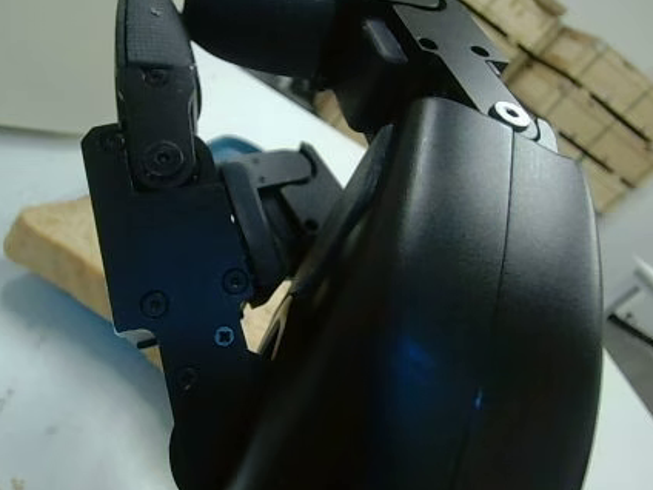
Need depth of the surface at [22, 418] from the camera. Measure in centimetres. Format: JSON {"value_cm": 15.2}
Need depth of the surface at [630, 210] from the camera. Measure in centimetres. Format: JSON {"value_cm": 333.2}
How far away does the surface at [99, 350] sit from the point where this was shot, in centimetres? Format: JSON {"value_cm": 18.9}
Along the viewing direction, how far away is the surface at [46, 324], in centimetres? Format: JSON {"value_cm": 18.1}
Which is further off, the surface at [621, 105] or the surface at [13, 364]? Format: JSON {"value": "surface at [621, 105]"}
